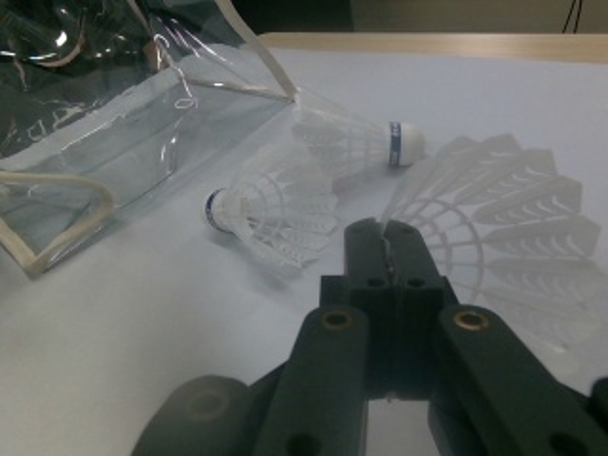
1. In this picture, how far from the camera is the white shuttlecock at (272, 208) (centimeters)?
21.8 centimetres
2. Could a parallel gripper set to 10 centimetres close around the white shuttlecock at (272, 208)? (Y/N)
Y
